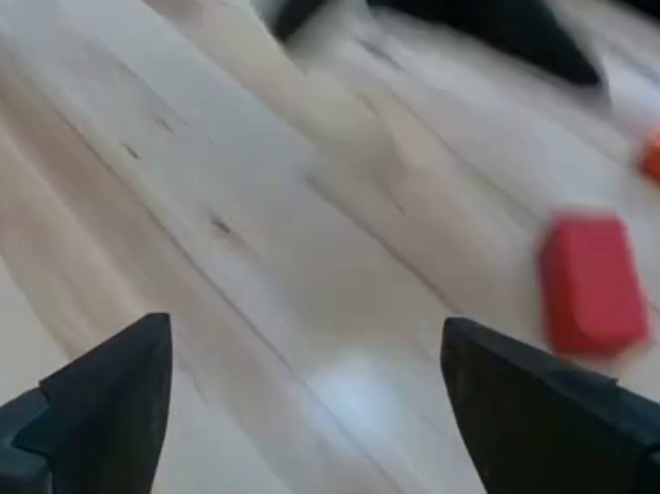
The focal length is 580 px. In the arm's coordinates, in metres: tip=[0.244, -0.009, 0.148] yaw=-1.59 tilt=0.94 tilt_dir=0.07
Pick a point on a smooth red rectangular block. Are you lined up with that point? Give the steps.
Smooth red rectangular block: at (595, 315)
Where the gripper would land if lowered vertically: (327, 484)
Gap right in the picture ≈ 0.114 m
Gap up in the picture ≈ 0.060 m
Picture right, in the arm's axes = (cos(yaw), sin(yaw)) = (cos(-1.59), sin(-1.59)) = (-0.019, -1.000)
Picture up, in the arm's axes = (-sin(yaw), cos(yaw)) = (1.000, -0.019)
Move = gap right × picture right + gap up × picture up = 0.114 × (-0.019, -1.000) + 0.060 × (1.000, -0.019) = (0.058, -0.115) m
Goal = tip + move = (0.244, -0.009) + (0.058, -0.115) = (0.302, -0.124) m
Length of the move = √(0.058² + (-0.115)²) = 0.129 m
Lined up (within 0.02 m)? 0.129 ≥ 0.02, so no
